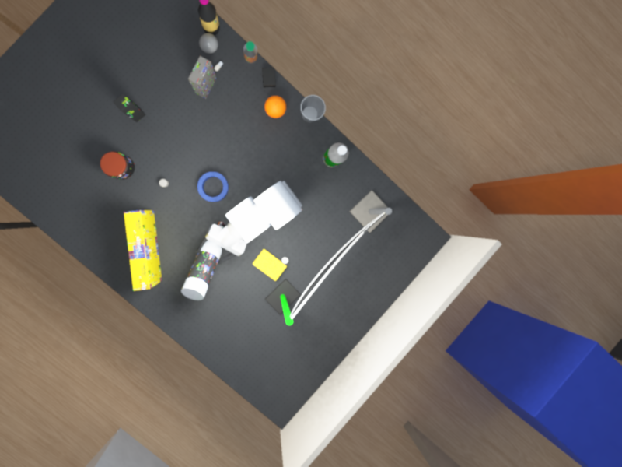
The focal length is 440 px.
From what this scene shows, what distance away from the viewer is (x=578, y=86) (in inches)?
96.24

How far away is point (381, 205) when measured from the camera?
1720 millimetres

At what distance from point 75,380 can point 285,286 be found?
1313 millimetres

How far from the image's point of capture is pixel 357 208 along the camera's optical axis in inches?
67.31

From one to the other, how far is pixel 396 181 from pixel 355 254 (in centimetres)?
76.9

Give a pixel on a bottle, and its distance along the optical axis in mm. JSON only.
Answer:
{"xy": [202, 270], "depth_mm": 1470}

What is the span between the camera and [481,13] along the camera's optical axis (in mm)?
2364

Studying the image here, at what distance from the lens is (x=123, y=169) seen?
1514mm

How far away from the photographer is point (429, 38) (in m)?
2.339

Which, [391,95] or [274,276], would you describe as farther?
[391,95]

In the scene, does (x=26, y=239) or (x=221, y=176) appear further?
(x=26, y=239)

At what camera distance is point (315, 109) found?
5.529 ft

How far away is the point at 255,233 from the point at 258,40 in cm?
137.1

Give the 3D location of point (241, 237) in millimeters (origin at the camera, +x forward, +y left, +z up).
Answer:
(1350, 212, -13)

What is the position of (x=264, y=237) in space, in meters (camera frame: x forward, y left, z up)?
(1.690, 0.177, -0.016)

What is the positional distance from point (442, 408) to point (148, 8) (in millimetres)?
2364

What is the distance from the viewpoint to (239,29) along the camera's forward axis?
7.305ft
